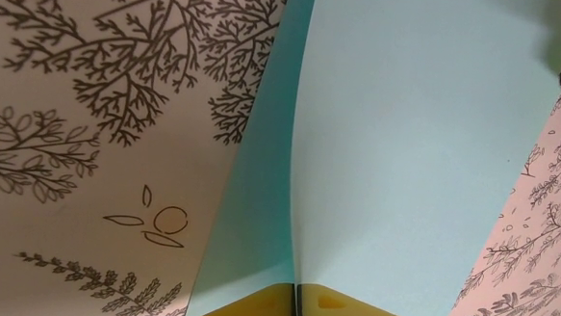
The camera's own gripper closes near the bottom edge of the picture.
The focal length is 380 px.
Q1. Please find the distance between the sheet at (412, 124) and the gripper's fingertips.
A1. Close to 5.7 cm.

